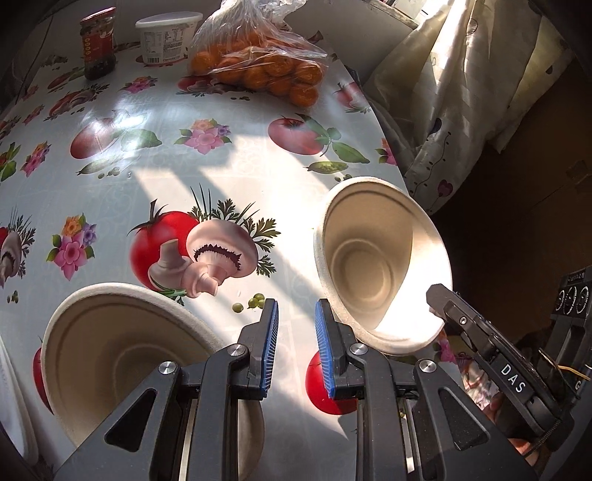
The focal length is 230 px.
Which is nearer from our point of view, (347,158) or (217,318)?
(217,318)

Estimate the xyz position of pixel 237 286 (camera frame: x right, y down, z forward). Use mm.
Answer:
(-42, 28, 163)

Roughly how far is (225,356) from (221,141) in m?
0.208

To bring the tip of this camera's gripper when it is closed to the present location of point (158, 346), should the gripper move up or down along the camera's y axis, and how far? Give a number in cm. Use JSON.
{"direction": "down", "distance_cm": 2.3}

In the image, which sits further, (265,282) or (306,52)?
(306,52)

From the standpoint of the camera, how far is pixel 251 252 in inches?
6.94

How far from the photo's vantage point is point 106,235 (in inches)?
5.45

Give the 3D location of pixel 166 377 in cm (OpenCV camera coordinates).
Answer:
(-4.4, 4.4, 5.9)

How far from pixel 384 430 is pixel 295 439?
0.135 metres

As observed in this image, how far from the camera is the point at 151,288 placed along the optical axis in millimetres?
140

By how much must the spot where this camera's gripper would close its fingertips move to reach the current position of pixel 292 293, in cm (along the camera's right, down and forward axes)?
(-0.2, 0.1, 4.4)

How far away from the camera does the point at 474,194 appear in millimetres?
560

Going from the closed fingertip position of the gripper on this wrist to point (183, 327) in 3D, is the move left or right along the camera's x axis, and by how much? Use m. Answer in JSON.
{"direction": "left", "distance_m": 0.051}

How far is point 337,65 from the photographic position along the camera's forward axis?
0.320 meters

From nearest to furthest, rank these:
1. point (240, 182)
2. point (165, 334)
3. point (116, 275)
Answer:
point (165, 334)
point (116, 275)
point (240, 182)

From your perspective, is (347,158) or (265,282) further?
(347,158)

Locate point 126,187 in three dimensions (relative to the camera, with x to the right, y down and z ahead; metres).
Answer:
(-0.151, -0.055, 0.158)

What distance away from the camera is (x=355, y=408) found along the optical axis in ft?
0.497

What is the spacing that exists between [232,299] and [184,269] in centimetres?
4.3

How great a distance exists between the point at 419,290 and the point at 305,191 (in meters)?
0.141

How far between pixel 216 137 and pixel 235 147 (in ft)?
0.081

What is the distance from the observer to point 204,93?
232mm

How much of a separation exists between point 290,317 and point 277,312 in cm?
5.6

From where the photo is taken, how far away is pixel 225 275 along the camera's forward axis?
163mm

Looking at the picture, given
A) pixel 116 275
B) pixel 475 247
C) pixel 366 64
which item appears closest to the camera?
pixel 116 275

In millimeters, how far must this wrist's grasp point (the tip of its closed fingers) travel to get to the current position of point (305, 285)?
51

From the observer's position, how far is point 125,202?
0.153 metres
